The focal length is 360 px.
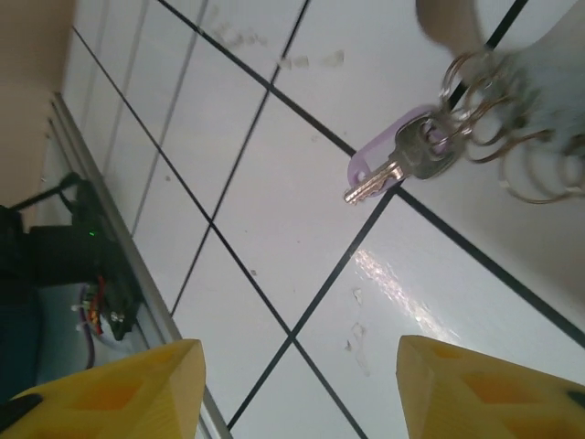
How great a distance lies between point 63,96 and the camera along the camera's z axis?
51.2 centimetres

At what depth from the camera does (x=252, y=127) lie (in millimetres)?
219

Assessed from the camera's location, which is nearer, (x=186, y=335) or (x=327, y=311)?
(x=327, y=311)

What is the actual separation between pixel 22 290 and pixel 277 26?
1.025 ft

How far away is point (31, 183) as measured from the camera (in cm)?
61.3

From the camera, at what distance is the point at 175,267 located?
0.955 feet

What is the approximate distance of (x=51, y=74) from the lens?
53.4 cm

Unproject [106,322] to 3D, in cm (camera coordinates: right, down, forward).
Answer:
(-20.0, 10.7, 38.6)

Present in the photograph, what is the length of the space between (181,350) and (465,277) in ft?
0.34

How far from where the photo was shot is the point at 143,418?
0.197ft

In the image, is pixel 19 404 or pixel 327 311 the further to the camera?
pixel 327 311

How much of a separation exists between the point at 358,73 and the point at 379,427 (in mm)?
160

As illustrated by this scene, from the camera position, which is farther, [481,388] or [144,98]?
[144,98]

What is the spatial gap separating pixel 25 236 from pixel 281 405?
11.38 inches

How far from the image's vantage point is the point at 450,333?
13.8 centimetres

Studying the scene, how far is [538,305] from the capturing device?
0.385 ft

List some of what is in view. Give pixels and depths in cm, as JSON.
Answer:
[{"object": "small silver key", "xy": [402, 165], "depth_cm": 14.8}, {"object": "lilac plastic tag", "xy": [370, 160], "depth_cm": 16.1}]

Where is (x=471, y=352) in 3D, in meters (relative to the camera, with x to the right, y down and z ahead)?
(0.039, 0.028, 0.078)
